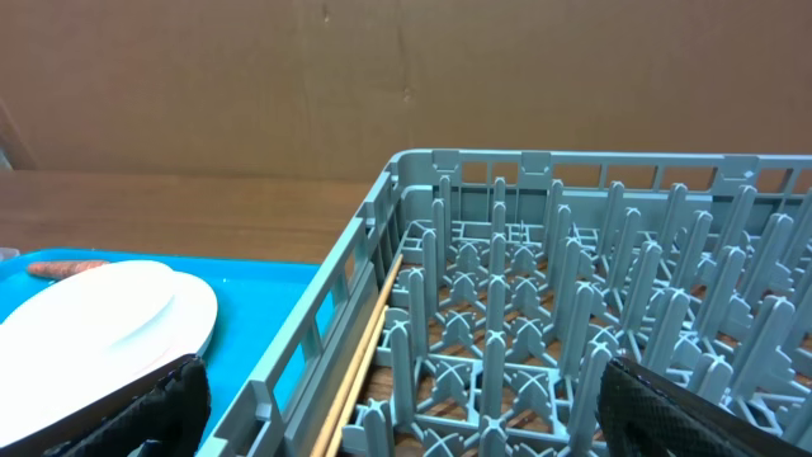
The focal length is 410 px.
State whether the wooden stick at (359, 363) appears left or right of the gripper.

left

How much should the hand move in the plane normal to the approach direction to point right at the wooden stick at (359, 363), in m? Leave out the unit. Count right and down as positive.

-0.032, 0.141

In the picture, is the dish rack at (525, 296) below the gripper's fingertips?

no

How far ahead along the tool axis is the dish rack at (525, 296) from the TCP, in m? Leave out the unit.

0.224

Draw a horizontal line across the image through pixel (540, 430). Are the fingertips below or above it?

above

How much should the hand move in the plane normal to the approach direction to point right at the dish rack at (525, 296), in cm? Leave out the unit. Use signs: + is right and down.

10.4, 12.9

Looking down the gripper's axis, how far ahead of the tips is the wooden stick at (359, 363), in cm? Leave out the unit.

15.6

